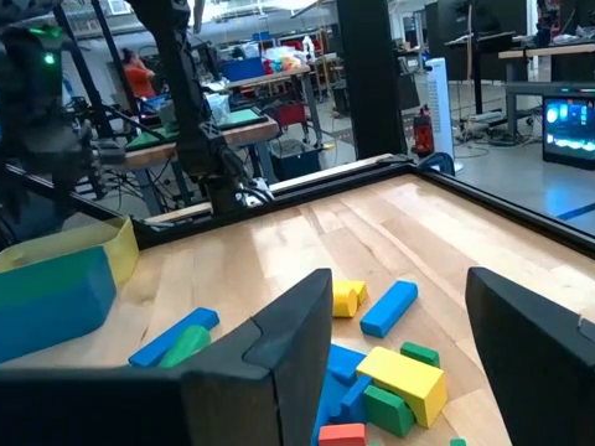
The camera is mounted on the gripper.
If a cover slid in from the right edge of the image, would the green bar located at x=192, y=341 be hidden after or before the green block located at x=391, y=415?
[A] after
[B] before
[A] after
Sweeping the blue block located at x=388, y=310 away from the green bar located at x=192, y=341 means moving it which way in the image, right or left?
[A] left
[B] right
[B] right
